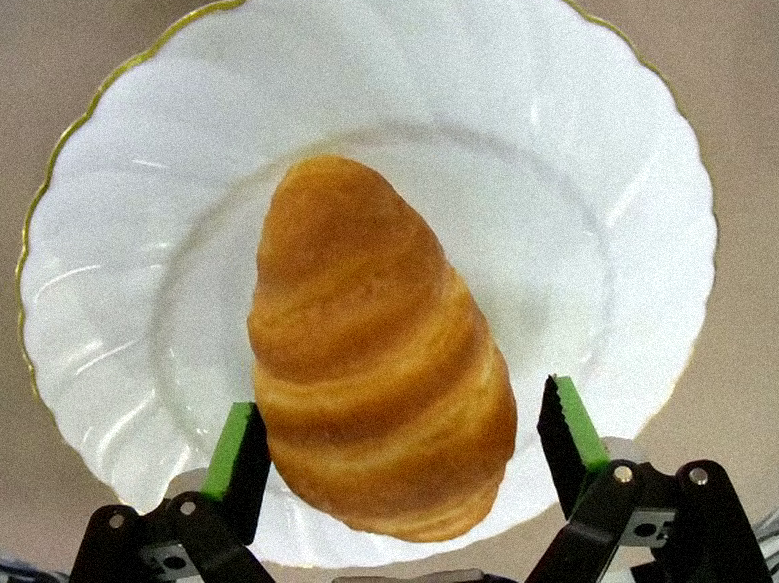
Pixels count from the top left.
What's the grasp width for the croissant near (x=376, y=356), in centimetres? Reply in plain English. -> Something like 6.0 cm.
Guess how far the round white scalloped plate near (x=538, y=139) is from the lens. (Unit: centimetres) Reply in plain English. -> 11.2 cm from the camera.
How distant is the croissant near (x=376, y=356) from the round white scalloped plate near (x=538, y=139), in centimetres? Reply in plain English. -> Just about 6.5 cm.
